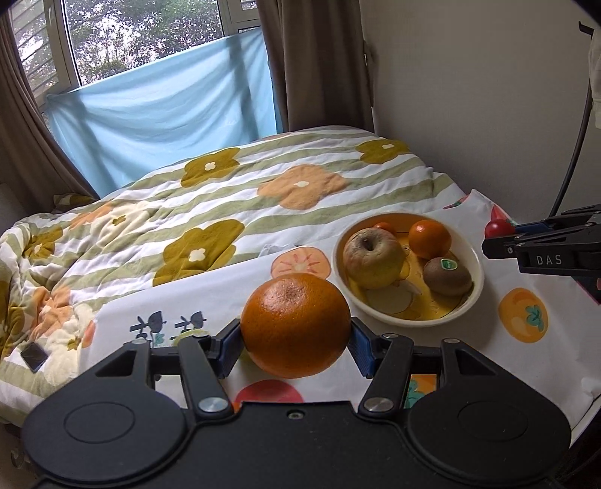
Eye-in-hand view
Q: the depth at the point at (237, 60)?
A) 2.407 m
B) 1.229 m
C) 4.715 m
A: B
Q: what is distance of the point at (390, 127) to the camera
A) 1.309 m
B) 0.355 m
C) 0.681 m
A: A
Q: Checking: how far is the point at (218, 402) from my camera right now?
A) 0.018 m
B) 0.063 m
C) 0.117 m
D) 0.034 m
A: B
Q: Estimate the distance between the camera and the point at (495, 318).
A) 0.285 m
B) 0.158 m
A: A
Q: distance from camera to the point at (219, 186)?
A) 0.554 m
B) 1.014 m
A: B
Q: How far back from the lens is the point at (237, 392)?
A) 0.461 m
B) 0.774 m
C) 0.275 m
A: C
